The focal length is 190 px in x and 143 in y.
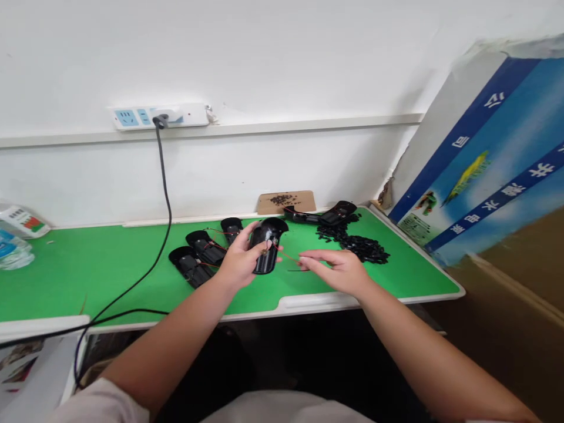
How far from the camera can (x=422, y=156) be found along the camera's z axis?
0.486 m

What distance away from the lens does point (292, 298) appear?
371mm

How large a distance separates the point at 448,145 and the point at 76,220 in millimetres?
950

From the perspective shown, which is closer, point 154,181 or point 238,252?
point 238,252

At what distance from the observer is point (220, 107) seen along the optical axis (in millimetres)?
380

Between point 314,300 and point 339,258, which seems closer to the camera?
point 339,258

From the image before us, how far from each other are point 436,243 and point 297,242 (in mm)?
322

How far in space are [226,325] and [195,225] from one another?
2.078ft

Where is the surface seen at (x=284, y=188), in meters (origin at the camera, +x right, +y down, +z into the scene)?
(0.003, -0.092, 0.585)

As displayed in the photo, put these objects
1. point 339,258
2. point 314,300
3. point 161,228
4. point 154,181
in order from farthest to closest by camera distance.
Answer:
point 161,228 > point 154,181 > point 314,300 > point 339,258

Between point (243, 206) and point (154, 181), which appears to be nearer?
point (154, 181)

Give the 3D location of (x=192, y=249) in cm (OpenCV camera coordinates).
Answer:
(-21.6, 12.2, 42.6)

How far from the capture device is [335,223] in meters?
0.567

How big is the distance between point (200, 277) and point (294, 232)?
0.288 metres

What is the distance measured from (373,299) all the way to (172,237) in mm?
489

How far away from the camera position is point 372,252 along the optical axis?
19.24 inches

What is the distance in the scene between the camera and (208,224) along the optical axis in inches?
21.86

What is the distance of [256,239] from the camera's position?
1.131 feet

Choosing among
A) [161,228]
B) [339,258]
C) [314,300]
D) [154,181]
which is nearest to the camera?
[339,258]

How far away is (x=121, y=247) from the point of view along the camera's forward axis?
462 mm

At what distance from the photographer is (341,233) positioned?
54.7 cm

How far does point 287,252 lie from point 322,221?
0.159 m

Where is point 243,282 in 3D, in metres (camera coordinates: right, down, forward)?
(-0.065, 0.158, 0.307)
